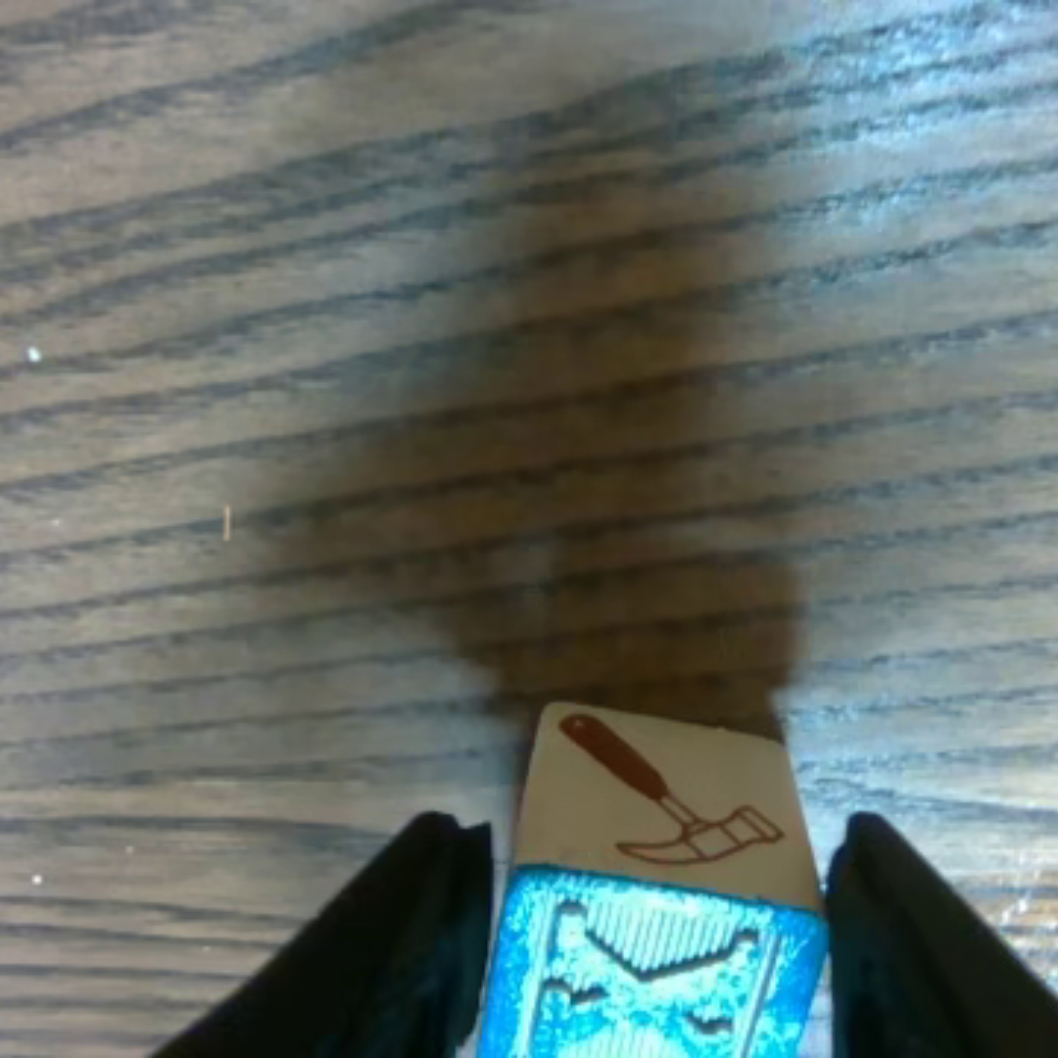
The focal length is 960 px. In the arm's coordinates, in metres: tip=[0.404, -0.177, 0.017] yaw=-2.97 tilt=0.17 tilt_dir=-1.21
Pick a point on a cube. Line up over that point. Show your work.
Cube: pixel (659, 956)
Going straight down, the gripper lands at: (617, 869)
Gap right in the picture: about 0.004 m
Gap up in the picture: about 0.000 m
Picture right, in the arm's axes = (cos(yaw), sin(yaw)) = (cos(-2.97), sin(-2.97)) = (-0.985, -0.171)
Picture up, in the arm's axes = (-sin(yaw), cos(yaw)) = (0.171, -0.985)
Move = gap right * picture right + gap up * picture up = 0.004 * (-0.985, -0.171) + 0.000 * (0.171, -0.985) = (-0.004, -0.001) m
New position = tip + move = (0.404, -0.177) + (-0.004, -0.001) = (0.400, -0.178) m
Length of the move = sqrt((-0.004)^2 + (-0.001)^2) = 0.004 m
Lined up already (within 0.02 m)? 0.004 < 0.02, so yes
